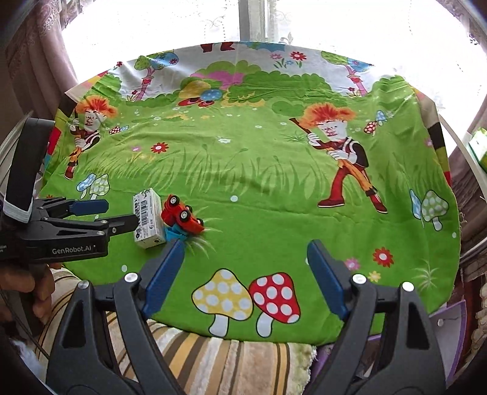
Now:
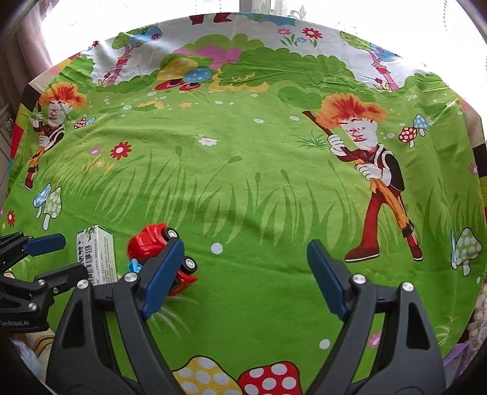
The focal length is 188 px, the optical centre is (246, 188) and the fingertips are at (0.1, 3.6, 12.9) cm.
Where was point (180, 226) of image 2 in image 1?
[210, 188]
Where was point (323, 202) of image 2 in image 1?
[301, 173]
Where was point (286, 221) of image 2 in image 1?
[276, 183]
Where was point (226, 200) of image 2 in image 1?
[239, 172]
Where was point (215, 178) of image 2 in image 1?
[231, 161]
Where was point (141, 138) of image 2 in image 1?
[174, 139]
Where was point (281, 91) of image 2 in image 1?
[274, 105]
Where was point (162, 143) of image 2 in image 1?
[192, 142]
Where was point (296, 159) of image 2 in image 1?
[283, 149]
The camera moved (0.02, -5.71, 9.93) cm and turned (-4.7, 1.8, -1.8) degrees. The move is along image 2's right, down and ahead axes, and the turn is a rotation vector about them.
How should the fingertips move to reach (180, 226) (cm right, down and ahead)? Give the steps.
In image 1: (210, 188)
Lens distortion: small
With the camera's turn undone = (210, 188) rotated by (4.7, -1.8, 1.8) degrees = (204, 171)
Disparity in y = 171 - 226 = -55 px
Pixels from centre = 171 - 188 = -17 px
Depth = (focal length * move down - pixels from centre * move ahead) / disparity = (188 * (-5.71) - (-17) * 9.93) / (-55) = (-1073.48 - (-168.81)) / (-55) = -904.67 / (-55) = 16.4 cm
Right of the camera ≈ -6.1 cm
Down from the camera ≈ 3.5 cm
Offset = (right, down, depth) - fingertips = (-6.1, 3.5, 16.4) - (0.1, 3.6, 12.9) = (-6.2, -0.1, 3.5) cm
If I closed now, would that point be between the fingertips? no
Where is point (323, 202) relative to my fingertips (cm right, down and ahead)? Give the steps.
In image 1: (301, 173)
Lens distortion: small
With the camera's turn undone = (301, 173) rotated by (4.7, -1.8, 1.8) degrees = (296, 159)
Disparity in y = 159 - 202 = -43 px
Pixels from centre = 159 - 188 = -29 px
Depth = (focal length * move down - pixels from centre * move ahead) / disparity = (188 * (-5.71) - (-29) * 9.93) / (-43) = (-1073.48 - (-287.97)) / (-43) = -785.51 / (-43) = 18.3 cm
Right of the camera ≈ 8.0 cm
Down from the camera ≈ 1.4 cm
Offset = (right, down, depth) - fingertips = (8.0, 1.4, 18.3) - (0.1, 3.6, 12.9) = (7.9, -2.2, 5.4) cm
If I closed now, would that point be between the fingertips? no
